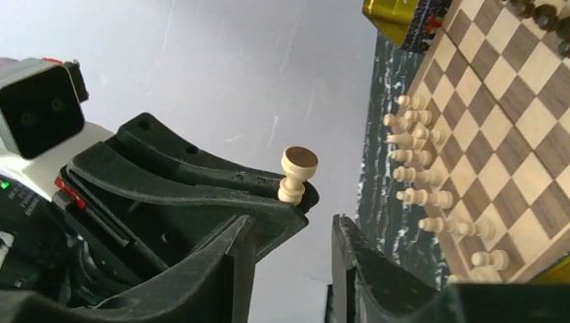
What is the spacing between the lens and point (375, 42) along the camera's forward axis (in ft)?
2.262

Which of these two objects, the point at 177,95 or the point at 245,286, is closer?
the point at 245,286

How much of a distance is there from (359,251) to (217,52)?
0.636 metres

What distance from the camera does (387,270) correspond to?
3.58 inches

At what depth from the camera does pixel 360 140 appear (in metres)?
0.710

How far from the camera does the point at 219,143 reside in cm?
70.5

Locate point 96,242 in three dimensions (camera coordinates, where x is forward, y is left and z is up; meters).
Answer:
(0.226, 0.098, -0.042)

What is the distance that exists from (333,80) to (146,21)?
0.313 meters

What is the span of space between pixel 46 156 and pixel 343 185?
0.573 meters

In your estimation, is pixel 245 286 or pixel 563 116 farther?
pixel 563 116

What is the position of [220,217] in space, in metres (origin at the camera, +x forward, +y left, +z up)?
(0.209, 0.031, -0.027)

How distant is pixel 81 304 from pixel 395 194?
40.3 cm

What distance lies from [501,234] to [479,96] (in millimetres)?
126

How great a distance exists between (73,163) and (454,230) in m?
0.313

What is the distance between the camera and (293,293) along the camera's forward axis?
75.5cm

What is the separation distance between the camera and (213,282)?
0.305ft

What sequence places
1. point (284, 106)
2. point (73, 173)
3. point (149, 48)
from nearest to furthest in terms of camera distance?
point (73, 173), point (149, 48), point (284, 106)

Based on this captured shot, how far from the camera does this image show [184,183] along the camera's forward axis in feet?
0.703

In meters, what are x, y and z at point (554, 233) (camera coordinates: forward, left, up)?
(0.277, -0.187, -0.050)

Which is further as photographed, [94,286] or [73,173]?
[94,286]

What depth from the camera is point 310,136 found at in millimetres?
737

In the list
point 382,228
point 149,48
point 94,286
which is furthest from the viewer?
point 149,48

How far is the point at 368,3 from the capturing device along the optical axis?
23.52 inches
